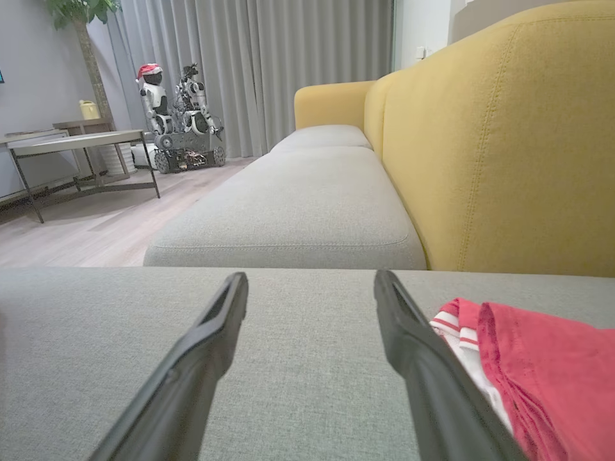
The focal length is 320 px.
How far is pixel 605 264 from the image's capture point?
463 millimetres

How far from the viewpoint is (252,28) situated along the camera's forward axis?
11.020ft

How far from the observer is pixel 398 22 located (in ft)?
9.466

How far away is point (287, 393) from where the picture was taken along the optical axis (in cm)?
21.2

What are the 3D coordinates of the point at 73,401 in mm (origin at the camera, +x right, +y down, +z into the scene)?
(-172, 125, 217)

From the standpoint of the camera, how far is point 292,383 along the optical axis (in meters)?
0.219

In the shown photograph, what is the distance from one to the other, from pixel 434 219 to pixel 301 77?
10.904 feet

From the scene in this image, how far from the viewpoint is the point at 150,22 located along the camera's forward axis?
11.248ft

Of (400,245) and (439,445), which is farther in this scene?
(400,245)

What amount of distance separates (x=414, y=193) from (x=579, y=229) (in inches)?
12.89

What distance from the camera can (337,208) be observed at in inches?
25.96

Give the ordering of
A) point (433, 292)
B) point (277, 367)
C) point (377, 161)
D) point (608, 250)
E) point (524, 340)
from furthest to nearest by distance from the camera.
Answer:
point (377, 161) > point (608, 250) > point (433, 292) > point (277, 367) > point (524, 340)

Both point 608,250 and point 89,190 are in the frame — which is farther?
point 89,190

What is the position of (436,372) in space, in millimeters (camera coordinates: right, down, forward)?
(29, 32, 68)

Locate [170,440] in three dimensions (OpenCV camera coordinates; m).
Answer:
(-0.025, 0.039, 0.055)

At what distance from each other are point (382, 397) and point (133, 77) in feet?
14.314

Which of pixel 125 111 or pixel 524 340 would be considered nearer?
pixel 524 340

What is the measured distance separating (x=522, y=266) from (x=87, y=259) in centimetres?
157.9

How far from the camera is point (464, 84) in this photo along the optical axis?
0.481 m

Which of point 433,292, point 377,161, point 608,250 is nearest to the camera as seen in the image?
point 433,292

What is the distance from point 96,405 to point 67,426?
0.020 meters

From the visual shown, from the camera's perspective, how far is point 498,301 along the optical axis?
0.311 meters

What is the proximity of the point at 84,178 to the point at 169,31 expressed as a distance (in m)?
1.866
